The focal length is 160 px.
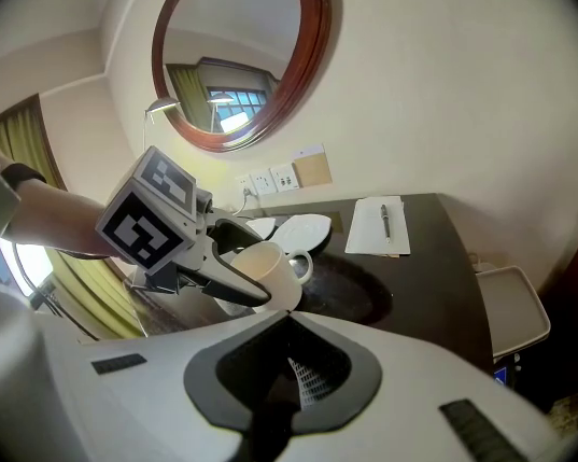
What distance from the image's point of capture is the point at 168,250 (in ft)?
0.355

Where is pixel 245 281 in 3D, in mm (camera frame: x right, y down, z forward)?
(-47, 55, 169)

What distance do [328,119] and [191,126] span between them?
1.847 ft

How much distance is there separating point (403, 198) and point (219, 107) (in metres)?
0.703

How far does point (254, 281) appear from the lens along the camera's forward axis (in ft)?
0.586

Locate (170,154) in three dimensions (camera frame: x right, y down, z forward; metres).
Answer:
(-0.661, -0.424, 0.732)

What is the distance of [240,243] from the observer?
0.250m

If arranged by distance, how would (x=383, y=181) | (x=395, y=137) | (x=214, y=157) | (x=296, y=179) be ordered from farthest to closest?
(x=214, y=157)
(x=296, y=179)
(x=383, y=181)
(x=395, y=137)

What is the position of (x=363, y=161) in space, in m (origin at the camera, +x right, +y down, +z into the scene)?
(0.198, -0.186, 0.388)

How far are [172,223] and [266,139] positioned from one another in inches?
18.55

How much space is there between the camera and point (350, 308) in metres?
0.206

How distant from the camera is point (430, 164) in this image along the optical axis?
0.309 metres

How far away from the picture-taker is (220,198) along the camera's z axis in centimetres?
75.6

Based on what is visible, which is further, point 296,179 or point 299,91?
point 296,179

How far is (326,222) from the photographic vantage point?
377 millimetres

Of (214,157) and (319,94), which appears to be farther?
(214,157)

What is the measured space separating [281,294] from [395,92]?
0.467 meters

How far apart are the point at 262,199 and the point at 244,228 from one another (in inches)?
16.29

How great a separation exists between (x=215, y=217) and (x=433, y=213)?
0.415 meters

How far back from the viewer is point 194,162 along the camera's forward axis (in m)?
0.682

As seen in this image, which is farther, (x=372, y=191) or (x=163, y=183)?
(x=372, y=191)

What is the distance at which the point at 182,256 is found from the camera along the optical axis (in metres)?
0.127

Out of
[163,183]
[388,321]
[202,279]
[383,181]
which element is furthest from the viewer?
[383,181]
